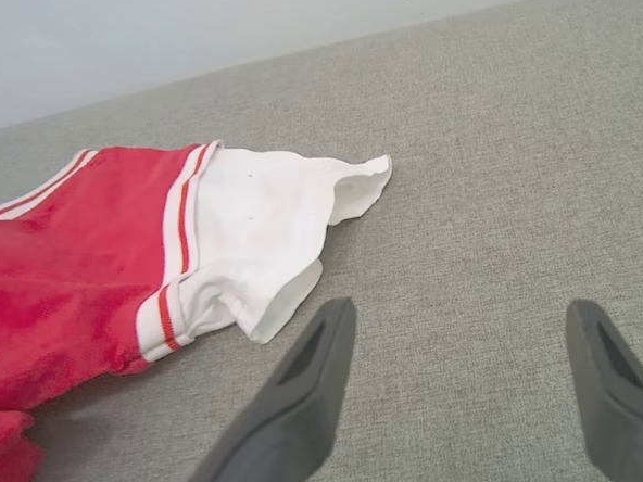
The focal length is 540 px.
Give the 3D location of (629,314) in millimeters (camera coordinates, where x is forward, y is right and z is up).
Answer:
(198, 124, -31)

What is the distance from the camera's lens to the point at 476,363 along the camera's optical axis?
0.692ft

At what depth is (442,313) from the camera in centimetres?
23.0

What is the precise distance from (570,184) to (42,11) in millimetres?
625

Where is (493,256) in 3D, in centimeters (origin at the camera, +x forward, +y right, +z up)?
(23.8, 7.9, -0.8)

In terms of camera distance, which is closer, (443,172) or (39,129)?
(443,172)

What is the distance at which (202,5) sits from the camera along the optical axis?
25.03 inches

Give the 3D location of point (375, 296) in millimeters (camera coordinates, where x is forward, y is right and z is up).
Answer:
(247, 25, -26)

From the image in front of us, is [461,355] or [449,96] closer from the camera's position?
[461,355]

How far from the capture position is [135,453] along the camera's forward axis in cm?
24.6

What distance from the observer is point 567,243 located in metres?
0.23

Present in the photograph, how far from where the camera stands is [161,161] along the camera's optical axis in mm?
361

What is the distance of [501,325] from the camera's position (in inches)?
8.52

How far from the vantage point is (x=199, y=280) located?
255mm

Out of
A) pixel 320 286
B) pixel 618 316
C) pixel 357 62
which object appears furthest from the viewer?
pixel 357 62

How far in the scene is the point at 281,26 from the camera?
64.5 centimetres

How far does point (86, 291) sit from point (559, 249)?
0.685 ft

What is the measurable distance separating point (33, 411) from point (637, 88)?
1.161 ft

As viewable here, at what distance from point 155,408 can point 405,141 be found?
185mm

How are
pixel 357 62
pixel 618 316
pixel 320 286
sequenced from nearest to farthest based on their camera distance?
pixel 618 316 → pixel 320 286 → pixel 357 62

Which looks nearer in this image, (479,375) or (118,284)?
(479,375)

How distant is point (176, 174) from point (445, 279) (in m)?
0.18
